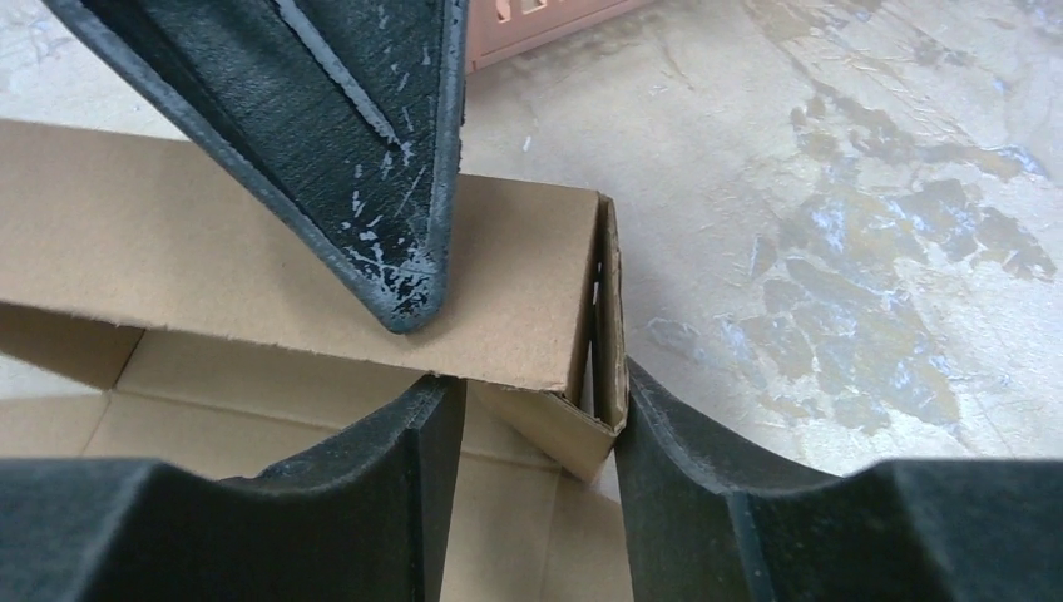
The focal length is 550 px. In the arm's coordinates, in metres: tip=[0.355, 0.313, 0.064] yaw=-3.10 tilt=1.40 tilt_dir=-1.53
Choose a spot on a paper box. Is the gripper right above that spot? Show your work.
Paper box: at (149, 253)
Spot straight below the gripper: (535, 365)
Offset right in the image ≈ -0.084 m
Offset up in the image ≈ 0.009 m
Image right, in the arm's axes = (cos(yaw), sin(yaw)) = (cos(-3.10), sin(-3.10)) = (-0.999, -0.042)
Image up, in the arm's axes = (-sin(yaw), cos(yaw)) = (0.042, -0.999)
Move = offset right × image right + offset up × image up = -0.084 × (-0.999, -0.042) + 0.009 × (0.042, -0.999) = (0.084, -0.005) m
New position = tip + move = (0.355, 0.313) + (0.084, -0.005) = (0.439, 0.308) m
Distance to move = √(0.084² + (-0.005)²) = 0.084 m
Lined up (within 0.02 m)? 0.084 ≥ 0.02, so no
